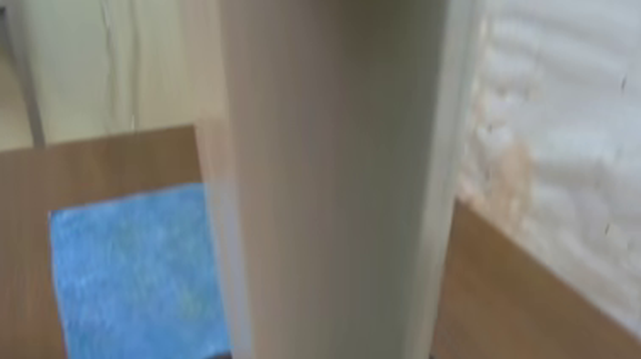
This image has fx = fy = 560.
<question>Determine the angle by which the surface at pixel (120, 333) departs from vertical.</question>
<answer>About 89°</answer>
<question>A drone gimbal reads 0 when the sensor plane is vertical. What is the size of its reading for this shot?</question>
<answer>About 29°</answer>
